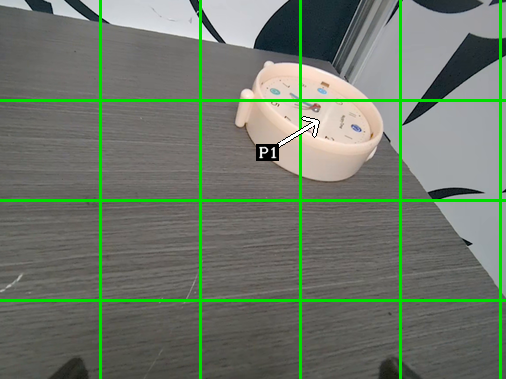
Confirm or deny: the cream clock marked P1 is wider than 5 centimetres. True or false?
true
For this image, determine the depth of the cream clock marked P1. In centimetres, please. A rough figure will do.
25 centimetres
